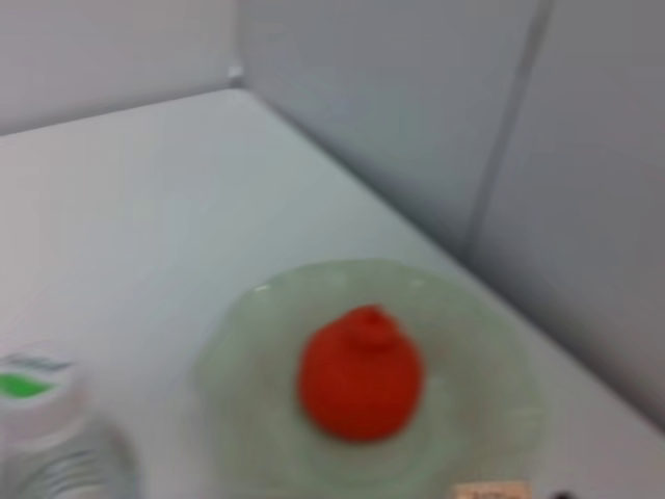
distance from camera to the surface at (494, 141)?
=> Maybe 20.0 inches.
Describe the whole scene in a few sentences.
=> A pale green dish with a round red object in it sits on a white surface beside grey panels. A clear container with a white and green cap is partly visible at the lower left, and a bit of something tan shows at the bottom edge. The picture is blurry.
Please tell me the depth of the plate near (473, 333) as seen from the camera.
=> About 19.0 inches.
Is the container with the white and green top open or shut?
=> It looks shut, with its cap on.
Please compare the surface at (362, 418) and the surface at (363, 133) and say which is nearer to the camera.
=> Pretty sure it's the surface at (362, 418).
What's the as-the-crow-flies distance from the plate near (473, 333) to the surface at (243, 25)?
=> Around 18.8 inches, point to point.
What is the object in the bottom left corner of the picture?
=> It looks like a clear bottle or jar with a white and green cap.
